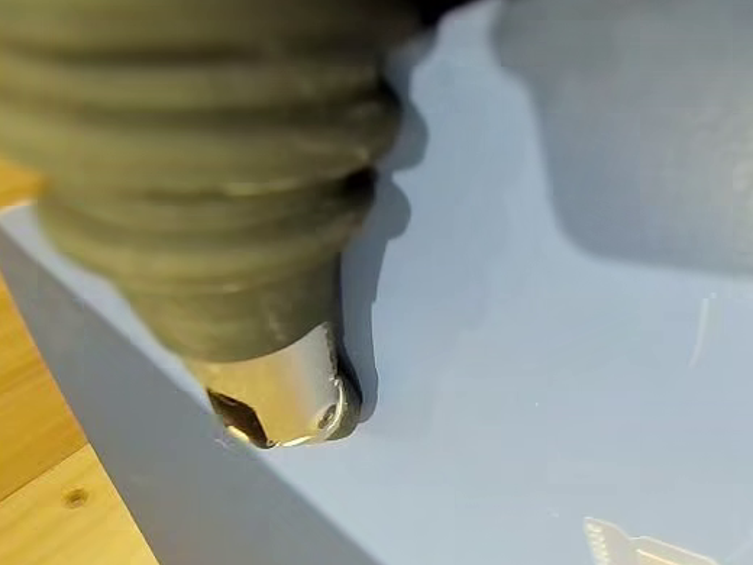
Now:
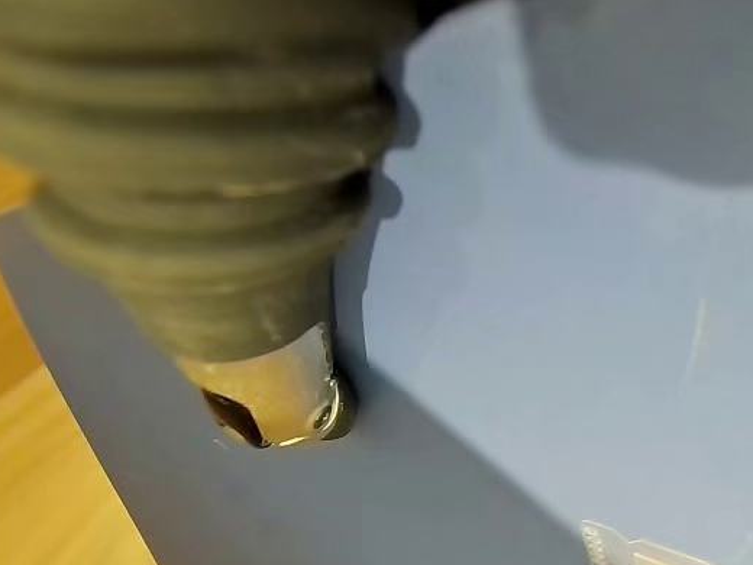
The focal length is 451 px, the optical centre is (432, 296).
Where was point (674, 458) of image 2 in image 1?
out of view
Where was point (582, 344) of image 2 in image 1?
out of view
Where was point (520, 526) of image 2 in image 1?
out of view
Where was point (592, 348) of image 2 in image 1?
out of view
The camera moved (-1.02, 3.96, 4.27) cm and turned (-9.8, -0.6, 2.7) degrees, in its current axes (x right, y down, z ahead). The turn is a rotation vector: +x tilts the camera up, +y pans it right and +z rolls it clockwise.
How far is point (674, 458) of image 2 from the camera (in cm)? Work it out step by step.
Same point in image 1: out of view, so can't triangulate
Estimated depth ≈ 7.8 cm
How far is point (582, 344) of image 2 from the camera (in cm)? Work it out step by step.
Same point in image 1: out of view, so can't triangulate
Estimated depth ≈ 7.7 cm
